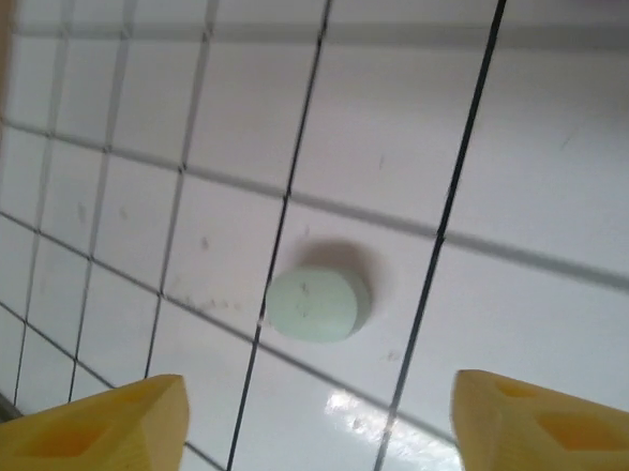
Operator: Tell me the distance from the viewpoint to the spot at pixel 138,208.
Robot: 35 centimetres
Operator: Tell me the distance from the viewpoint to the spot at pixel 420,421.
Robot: 22 centimetres
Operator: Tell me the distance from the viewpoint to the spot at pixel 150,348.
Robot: 34 centimetres
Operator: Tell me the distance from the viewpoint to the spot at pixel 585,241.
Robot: 19 centimetres
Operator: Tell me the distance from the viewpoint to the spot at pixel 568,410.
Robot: 7 centimetres
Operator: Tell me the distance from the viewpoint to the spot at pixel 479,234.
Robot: 21 centimetres
